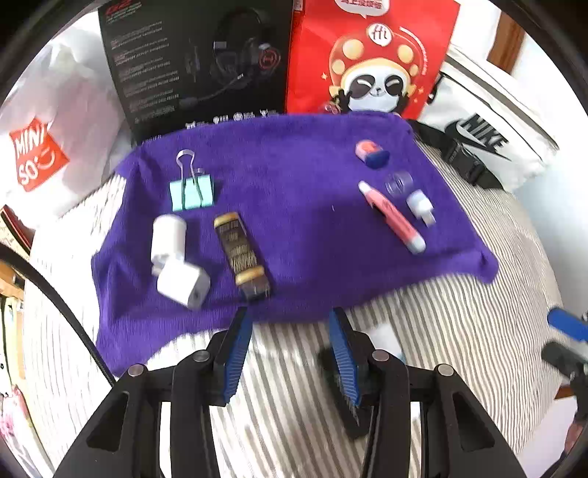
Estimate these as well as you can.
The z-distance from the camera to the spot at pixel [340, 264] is 0.183 m.
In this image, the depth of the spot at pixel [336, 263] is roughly 0.183 m.
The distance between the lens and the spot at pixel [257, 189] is 0.212 m.
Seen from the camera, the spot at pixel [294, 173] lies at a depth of 0.224 m.
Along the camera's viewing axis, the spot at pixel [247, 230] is 0.191 m out.
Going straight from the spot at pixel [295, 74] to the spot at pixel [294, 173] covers 0.131 m.
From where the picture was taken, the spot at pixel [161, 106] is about 0.194 m away.
